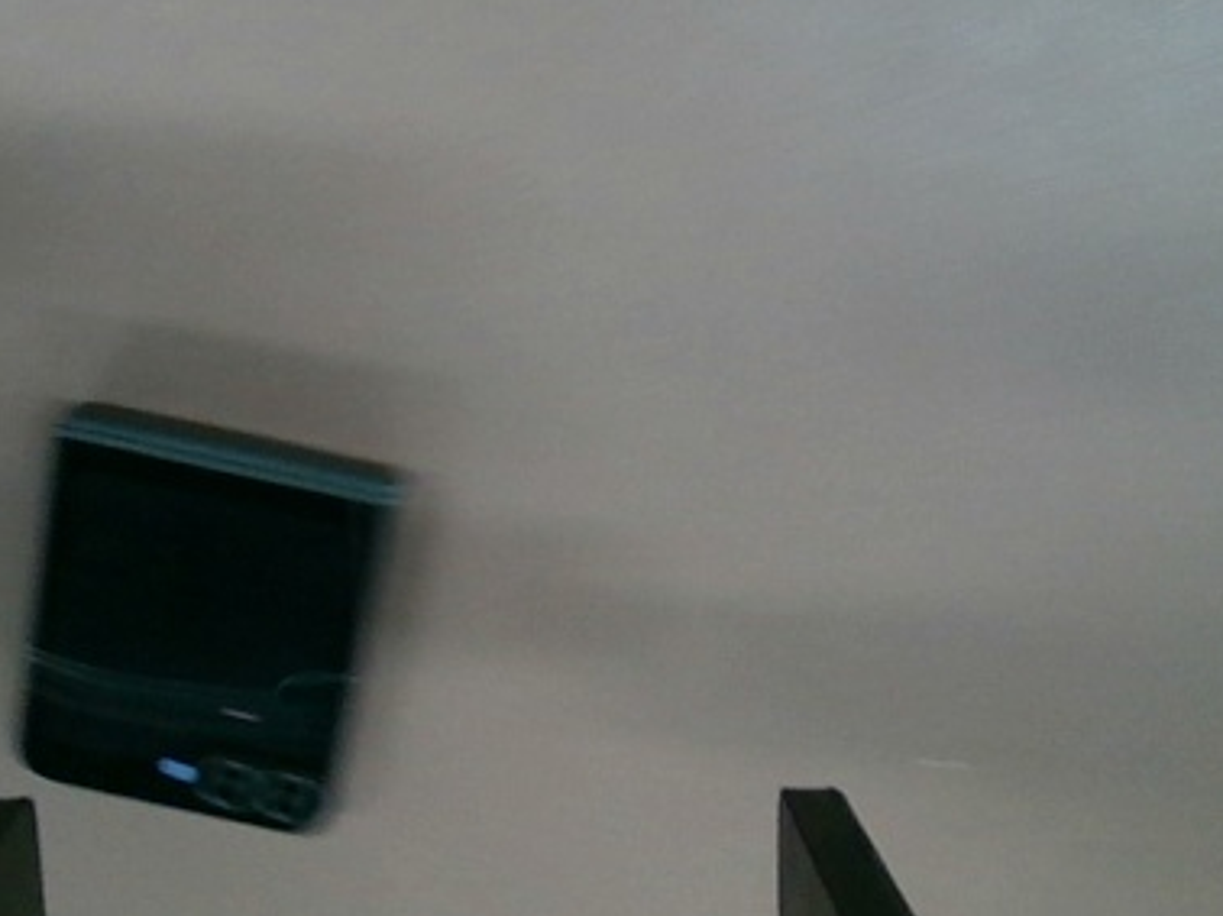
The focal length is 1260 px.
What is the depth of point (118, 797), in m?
0.28
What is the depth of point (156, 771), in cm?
27.4
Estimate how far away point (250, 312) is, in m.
0.26
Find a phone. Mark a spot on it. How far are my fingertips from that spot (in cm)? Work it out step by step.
Where the fingertips would meet: pixel (410, 817), depth ≈ 16.4 cm
Phone: pixel (211, 616), depth ≈ 26.3 cm
Forward = object depth − fingertip depth = 26.3 − 16.4 = 9.9 cm
Right of the fingertips ≈ -4.8 cm
Down from the fingertips ≈ -0.6 cm
Distance = √(forward² + right² + down²) = √(9.9² + (-4.8)² + (-0.6)²) = 11.0 cm
